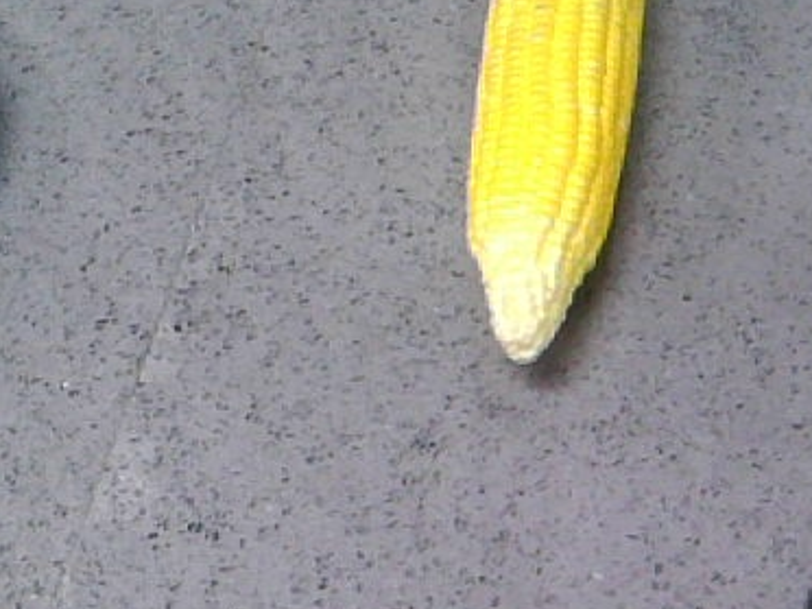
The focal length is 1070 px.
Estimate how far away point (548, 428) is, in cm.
30.0
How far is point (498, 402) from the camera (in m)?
0.30
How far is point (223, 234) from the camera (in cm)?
33.6
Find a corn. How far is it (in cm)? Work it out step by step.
Location: (555, 90)
Opposite edges: (474, 128), (624, 147)
Size in pixels = sqrt((624 - 474)**2 + (147 - 128)**2) = 151 px
Real size ~ 4.4 cm
Distance from the camera = focal length * real size / size in pixels = 1070 * 4.4 / 151 = 31.2 cm
